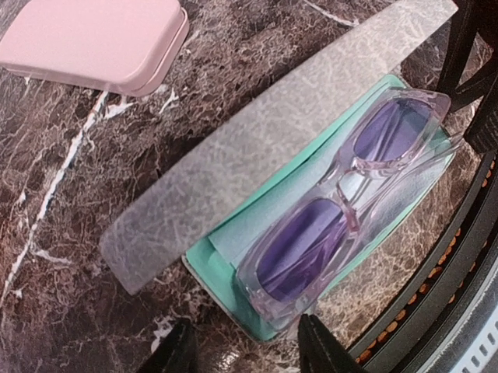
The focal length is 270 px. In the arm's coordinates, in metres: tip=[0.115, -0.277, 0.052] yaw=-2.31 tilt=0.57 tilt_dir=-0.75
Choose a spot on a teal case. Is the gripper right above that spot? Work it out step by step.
Teal case: pixel (215, 273)
Where the gripper would land: (248, 304)
Offset right in the image ~ -0.016 m
Offset up in the image ~ 0.016 m
Image right, in the arm's axes = (cos(yaw), sin(yaw)) = (cos(-2.31), sin(-2.31)) = (-0.674, -0.739)
Image up, in the arm's axes = (-sin(yaw), cos(yaw)) = (0.739, -0.674)
Move = offset right * image right + offset up * image up = -0.016 * (-0.674, -0.739) + 0.016 * (0.739, -0.674) = (0.023, 0.001) m
New position = tip + move = (0.115, -0.277) + (0.023, 0.001) = (0.138, -0.276) m
Length of the move = sqrt(0.023**2 + 0.001**2) = 0.023 m
Lined up (within 0.02 m)? 0.023 >= 0.02, so no
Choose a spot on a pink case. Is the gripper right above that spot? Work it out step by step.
Pink case: pixel (113, 46)
Where the gripper would land: (248, 304)
Offset right in the image ~ -0.074 m
Offset up in the image ~ 0.141 m
Image right, in the arm's axes = (cos(yaw), sin(yaw)) = (cos(-2.31), sin(-2.31)) = (-0.674, -0.739)
Image up, in the arm's axes = (-sin(yaw), cos(yaw)) = (0.739, -0.674)
Move = offset right * image right + offset up * image up = -0.074 * (-0.674, -0.739) + 0.141 * (0.739, -0.674) = (0.154, -0.040) m
New position = tip + move = (0.115, -0.277) + (0.154, -0.040) = (0.269, -0.317) m
Length of the move = sqrt(0.154**2 + (-0.040)**2) = 0.159 m
Lined up (within 0.02 m)? 0.159 >= 0.02, so no
